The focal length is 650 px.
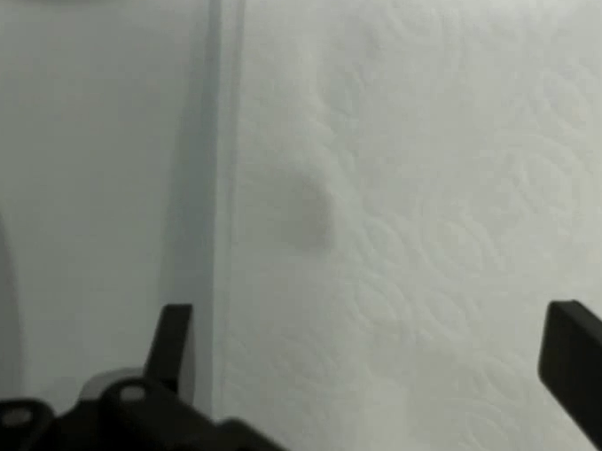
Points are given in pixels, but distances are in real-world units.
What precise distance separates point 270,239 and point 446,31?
0.093m

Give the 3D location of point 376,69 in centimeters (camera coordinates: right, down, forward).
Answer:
(2.5, -5.3, 22.5)

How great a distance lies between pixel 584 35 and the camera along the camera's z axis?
0.734 ft

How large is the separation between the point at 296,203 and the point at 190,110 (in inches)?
2.09

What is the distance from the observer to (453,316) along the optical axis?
0.803ft

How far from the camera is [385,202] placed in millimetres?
234

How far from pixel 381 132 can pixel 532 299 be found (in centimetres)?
8.4

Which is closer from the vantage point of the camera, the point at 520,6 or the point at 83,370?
the point at 520,6

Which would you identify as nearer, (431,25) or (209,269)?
(431,25)

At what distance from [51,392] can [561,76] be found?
0.751ft

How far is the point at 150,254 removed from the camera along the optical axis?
10.00 inches

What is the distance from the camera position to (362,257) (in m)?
0.238

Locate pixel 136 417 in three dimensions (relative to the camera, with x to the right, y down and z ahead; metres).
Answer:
(-0.027, 0.032, 0.104)

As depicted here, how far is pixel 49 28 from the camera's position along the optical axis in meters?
0.227

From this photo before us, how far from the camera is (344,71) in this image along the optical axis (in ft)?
0.741

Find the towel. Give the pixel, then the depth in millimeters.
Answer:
[458, 190], 233 millimeters

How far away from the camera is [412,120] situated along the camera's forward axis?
0.228 metres
